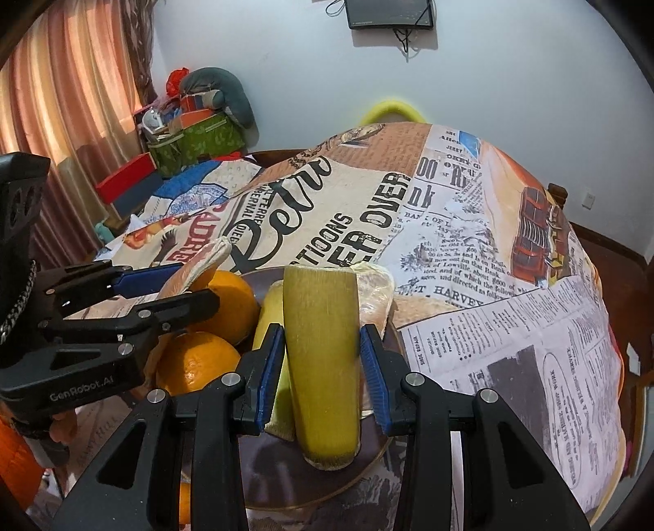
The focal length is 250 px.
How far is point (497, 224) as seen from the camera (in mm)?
264

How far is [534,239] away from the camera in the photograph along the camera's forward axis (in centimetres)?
24.0

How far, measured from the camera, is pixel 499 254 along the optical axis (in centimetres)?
23.0

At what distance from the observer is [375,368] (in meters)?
0.09

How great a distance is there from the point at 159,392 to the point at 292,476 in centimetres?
10.5

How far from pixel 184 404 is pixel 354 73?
4.638ft

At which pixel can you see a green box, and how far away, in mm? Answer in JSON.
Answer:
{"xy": [195, 142], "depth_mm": 1195}

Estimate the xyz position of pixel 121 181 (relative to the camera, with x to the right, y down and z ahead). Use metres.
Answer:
(-0.807, -0.364, 0.747)

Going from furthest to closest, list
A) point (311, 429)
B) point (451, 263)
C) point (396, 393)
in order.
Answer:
1. point (451, 263)
2. point (311, 429)
3. point (396, 393)

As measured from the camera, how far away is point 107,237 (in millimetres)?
1091

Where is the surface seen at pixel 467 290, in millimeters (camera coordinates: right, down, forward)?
(132, 18, 198)

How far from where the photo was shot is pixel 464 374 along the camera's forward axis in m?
0.15

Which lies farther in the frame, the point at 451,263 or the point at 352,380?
the point at 451,263

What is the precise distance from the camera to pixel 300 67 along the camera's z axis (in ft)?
3.43

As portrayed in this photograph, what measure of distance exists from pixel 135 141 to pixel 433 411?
197.0 centimetres

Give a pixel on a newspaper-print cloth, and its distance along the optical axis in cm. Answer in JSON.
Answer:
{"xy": [470, 253], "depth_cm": 23.1}

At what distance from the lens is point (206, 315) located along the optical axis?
13.4cm

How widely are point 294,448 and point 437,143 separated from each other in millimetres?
499

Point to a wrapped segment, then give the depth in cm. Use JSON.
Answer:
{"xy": [374, 294], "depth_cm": 17.5}

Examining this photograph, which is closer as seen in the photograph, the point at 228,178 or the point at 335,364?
the point at 335,364
